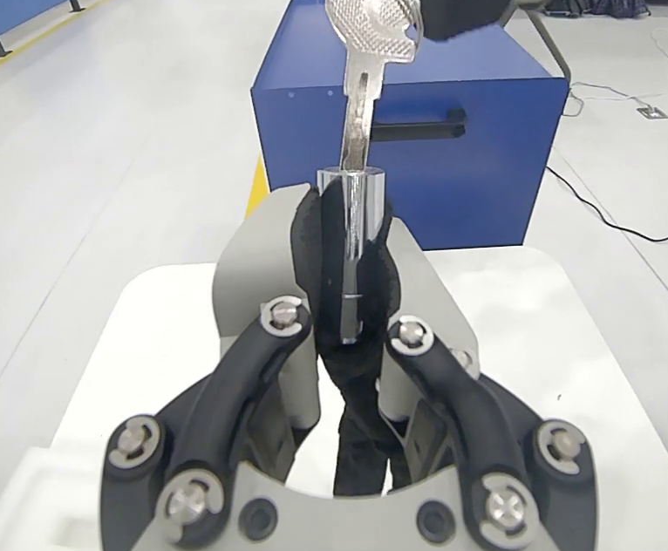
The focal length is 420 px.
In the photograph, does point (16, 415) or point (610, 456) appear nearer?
point (610, 456)

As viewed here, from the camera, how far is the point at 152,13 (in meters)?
3.883

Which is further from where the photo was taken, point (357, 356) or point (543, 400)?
point (543, 400)

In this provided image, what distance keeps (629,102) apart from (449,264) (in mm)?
2430

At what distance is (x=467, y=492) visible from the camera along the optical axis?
63 millimetres

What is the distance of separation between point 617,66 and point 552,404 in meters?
3.132

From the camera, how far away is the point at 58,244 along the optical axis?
1.602 m

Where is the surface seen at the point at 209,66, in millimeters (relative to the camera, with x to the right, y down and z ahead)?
(-868, -1443, 2770)

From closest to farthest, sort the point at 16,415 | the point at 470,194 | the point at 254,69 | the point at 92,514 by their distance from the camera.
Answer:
the point at 92,514, the point at 470,194, the point at 16,415, the point at 254,69

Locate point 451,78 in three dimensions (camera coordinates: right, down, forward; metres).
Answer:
(0.150, -0.252, 0.504)

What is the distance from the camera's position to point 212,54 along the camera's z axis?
2.933 meters

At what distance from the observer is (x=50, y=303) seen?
4.609 ft

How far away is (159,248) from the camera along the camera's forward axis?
5.102ft

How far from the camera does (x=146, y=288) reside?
585 millimetres

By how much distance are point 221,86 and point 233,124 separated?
0.550 metres

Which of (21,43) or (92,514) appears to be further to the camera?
(21,43)

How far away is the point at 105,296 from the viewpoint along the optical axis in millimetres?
1408

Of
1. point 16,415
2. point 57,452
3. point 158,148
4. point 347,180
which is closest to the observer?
point 347,180

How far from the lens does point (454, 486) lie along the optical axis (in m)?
0.065

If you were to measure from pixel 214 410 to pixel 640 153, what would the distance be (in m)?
2.372

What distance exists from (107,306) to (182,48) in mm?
2553

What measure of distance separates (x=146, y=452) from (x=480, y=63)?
0.625m

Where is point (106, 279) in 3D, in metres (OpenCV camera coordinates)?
(-0.782, 0.013, 1.462)
